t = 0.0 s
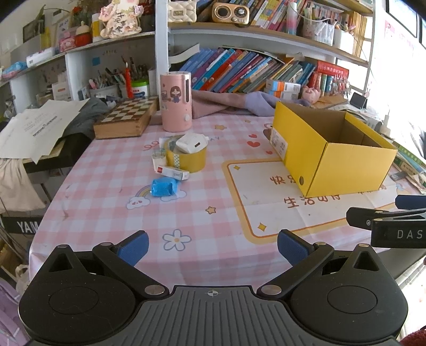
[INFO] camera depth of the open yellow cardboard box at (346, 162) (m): 0.293
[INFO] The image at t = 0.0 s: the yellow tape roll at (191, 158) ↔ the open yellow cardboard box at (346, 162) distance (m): 0.290
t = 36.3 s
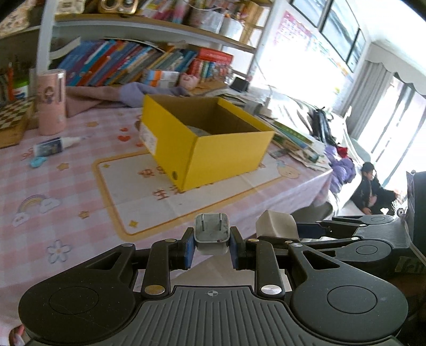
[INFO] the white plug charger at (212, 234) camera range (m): 0.132
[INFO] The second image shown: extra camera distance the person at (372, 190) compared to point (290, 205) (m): 1.474
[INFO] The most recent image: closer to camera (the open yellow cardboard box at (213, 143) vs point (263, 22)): open yellow cardboard box at (213, 143)
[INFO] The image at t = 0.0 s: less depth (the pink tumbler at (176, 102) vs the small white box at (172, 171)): small white box
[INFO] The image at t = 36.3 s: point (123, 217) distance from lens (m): 0.286
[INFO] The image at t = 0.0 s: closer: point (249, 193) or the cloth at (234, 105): point (249, 193)
